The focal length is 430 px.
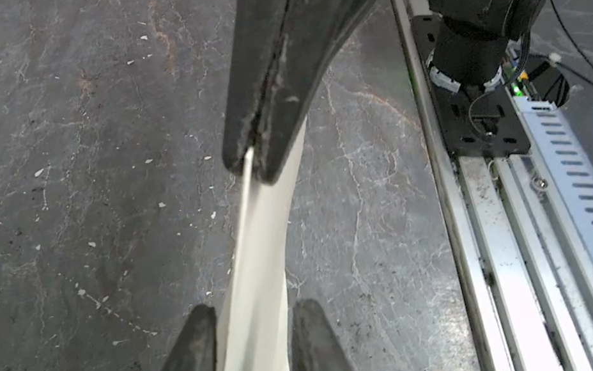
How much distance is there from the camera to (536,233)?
1.208ft

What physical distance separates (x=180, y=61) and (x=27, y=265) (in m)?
0.252

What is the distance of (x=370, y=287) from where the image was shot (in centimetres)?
33.9

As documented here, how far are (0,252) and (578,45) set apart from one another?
1.988 feet

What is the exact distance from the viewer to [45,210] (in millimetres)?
371

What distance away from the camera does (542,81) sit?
0.460 metres

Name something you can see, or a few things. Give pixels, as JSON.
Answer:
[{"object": "sheet", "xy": [255, 256]}]

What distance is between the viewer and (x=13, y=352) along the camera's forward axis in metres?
0.309

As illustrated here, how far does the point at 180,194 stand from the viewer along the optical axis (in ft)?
1.249

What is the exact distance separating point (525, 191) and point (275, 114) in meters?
0.365

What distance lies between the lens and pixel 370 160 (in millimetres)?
402

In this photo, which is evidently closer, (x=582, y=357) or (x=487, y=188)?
(x=582, y=357)

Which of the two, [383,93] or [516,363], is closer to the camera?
[516,363]

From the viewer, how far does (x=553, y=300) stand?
1.108 feet

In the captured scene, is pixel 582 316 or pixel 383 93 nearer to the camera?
pixel 582 316

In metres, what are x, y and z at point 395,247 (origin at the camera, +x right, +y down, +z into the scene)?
(0.075, 0.041, 0.357)

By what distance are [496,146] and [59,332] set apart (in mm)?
378

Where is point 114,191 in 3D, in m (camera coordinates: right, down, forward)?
(-0.165, 0.004, 0.381)
